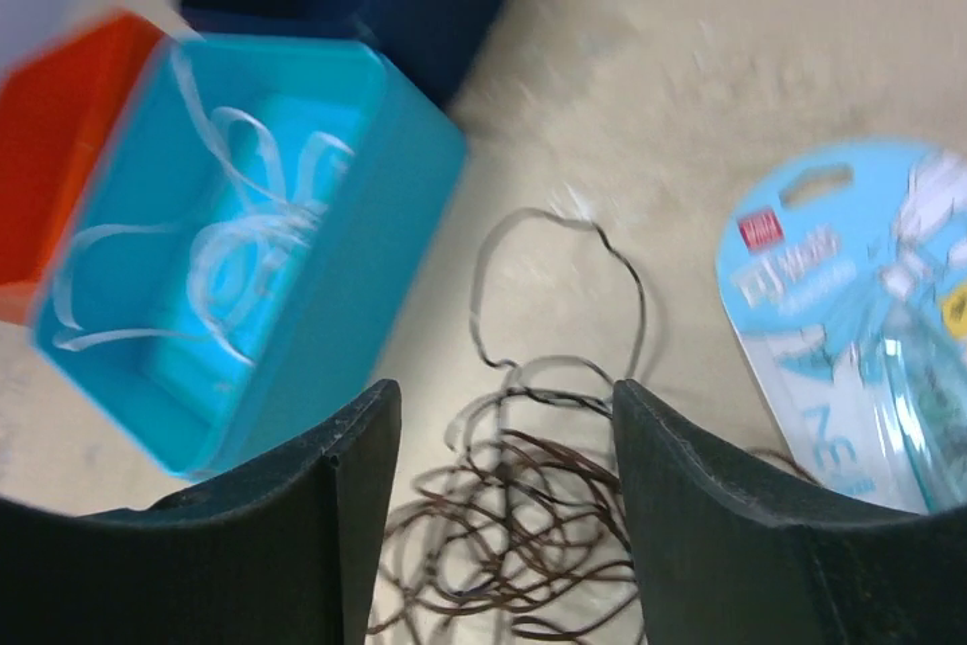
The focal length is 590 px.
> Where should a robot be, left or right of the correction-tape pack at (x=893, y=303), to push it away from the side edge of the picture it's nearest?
right
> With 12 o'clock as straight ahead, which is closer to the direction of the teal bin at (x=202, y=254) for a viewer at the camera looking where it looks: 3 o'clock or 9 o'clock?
9 o'clock
